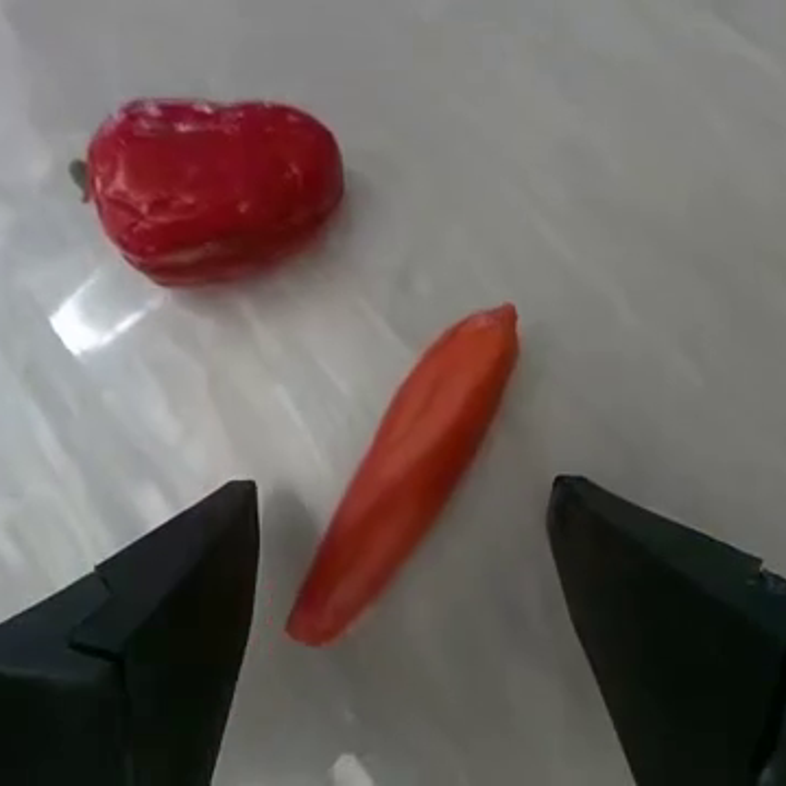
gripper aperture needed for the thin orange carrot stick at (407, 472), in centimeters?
1.4 centimeters
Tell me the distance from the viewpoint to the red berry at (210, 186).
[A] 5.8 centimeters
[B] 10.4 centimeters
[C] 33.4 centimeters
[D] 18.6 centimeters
B
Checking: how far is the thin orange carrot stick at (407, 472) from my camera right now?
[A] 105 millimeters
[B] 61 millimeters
A
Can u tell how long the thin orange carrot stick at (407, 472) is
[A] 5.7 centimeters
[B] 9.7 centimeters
A
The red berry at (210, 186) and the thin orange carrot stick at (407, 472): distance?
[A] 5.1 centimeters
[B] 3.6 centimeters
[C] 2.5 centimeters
A
